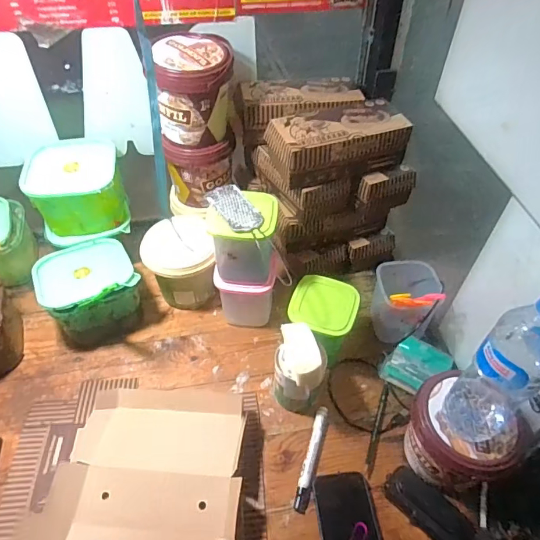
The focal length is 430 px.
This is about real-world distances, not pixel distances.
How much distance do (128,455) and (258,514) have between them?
0.203 m

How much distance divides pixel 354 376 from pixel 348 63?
561mm

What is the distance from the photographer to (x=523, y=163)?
489 mm

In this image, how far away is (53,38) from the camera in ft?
2.174

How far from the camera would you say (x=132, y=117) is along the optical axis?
785mm

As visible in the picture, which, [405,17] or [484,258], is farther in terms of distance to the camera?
[405,17]

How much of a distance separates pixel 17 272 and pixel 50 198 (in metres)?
0.233

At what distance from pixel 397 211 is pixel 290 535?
1.926ft

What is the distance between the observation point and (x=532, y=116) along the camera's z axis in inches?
18.59

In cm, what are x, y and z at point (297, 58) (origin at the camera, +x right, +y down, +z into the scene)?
(4.8, -37.8, 76.2)

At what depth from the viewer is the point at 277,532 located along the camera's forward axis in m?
0.562

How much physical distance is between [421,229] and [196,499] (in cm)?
56.9

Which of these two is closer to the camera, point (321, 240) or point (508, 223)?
point (508, 223)

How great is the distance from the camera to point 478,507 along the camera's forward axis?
57.6cm

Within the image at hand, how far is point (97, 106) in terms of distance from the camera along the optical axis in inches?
30.09

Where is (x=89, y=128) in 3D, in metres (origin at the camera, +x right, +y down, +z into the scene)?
(-0.334, -0.262, 0.788)

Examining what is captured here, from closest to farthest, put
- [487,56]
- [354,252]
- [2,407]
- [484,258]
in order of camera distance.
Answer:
[487,56]
[484,258]
[2,407]
[354,252]

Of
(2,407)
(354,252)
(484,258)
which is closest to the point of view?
(484,258)

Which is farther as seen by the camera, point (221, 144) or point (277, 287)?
point (277, 287)

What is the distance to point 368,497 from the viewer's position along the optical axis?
58.3cm

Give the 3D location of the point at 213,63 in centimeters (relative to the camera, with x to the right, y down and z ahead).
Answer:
(-8.2, -30.3, 62.6)

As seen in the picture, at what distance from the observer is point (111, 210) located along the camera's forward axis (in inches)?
29.87

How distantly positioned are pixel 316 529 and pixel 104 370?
0.412 m
